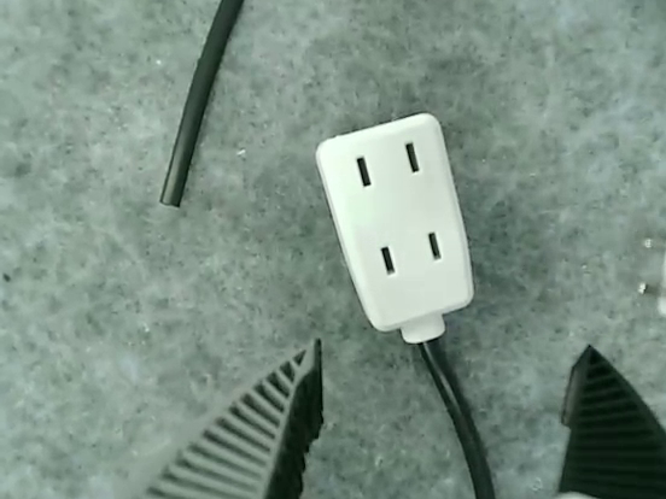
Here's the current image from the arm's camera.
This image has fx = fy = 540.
Teleop here, how wide is the white outlet block so I can set the jaws?
a: 3.0 centimetres b: 2.0 centimetres
Answer: a
How big is the white outlet block along its longest side?
a: 10.7 centimetres b: 5.6 centimetres
Answer: b
